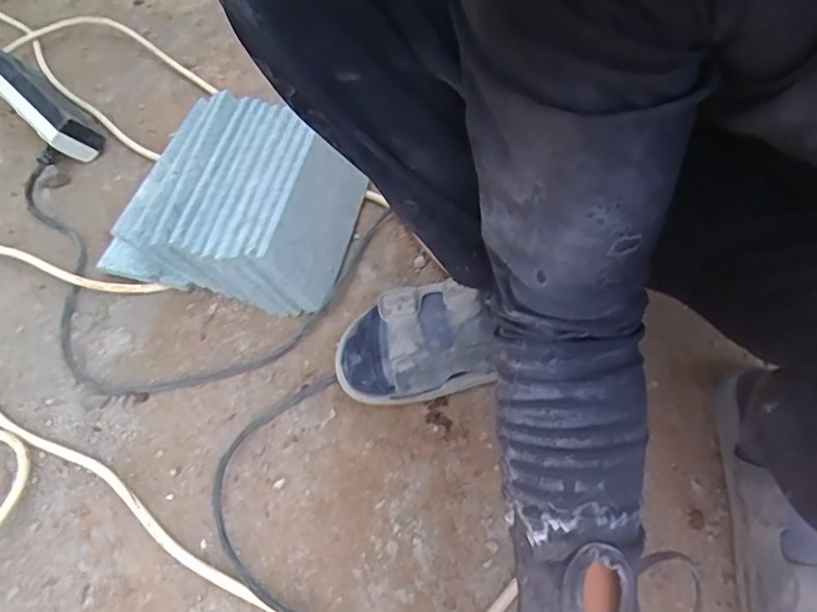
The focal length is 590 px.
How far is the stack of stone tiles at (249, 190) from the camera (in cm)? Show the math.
Endpoints: (138, 188), (347, 252)
Real size ≈ 22.8 cm
Size in pixels = sqrt((347 - 138)^2 + (252 - 188)^2) = 219 px
Depth = focal length * real size / size in pixels = 590 * 22.8 / 219 = 61.4 cm
